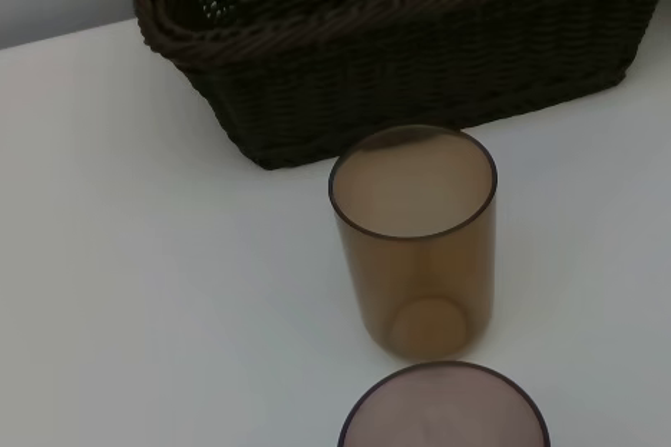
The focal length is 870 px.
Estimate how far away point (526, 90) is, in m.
0.512
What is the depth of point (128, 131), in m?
0.529
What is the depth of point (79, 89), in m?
0.553
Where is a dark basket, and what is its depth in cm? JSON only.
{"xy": [393, 70], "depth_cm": 46.4}
